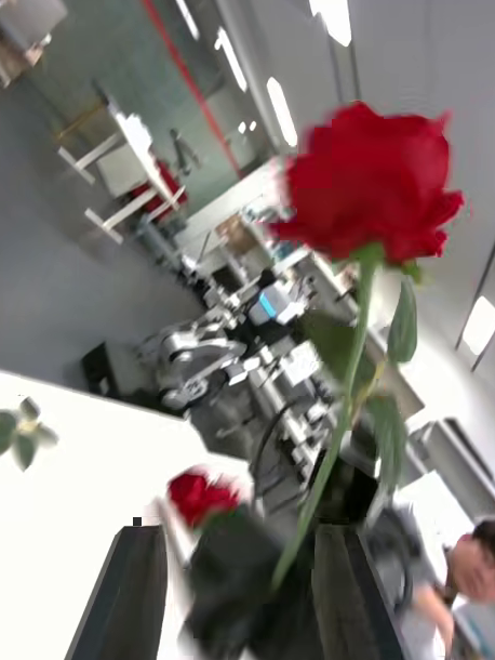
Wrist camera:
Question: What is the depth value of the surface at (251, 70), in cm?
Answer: Looks like 572.0 cm.

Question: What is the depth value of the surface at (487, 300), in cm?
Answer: Looks like 400.1 cm.

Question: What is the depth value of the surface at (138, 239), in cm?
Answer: Looks like 555.0 cm.

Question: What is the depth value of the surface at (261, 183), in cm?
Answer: Looks like 667.8 cm.

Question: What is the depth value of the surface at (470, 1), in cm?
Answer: Looks like 225.7 cm.

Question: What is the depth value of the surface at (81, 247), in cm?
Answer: Looks like 363.9 cm.

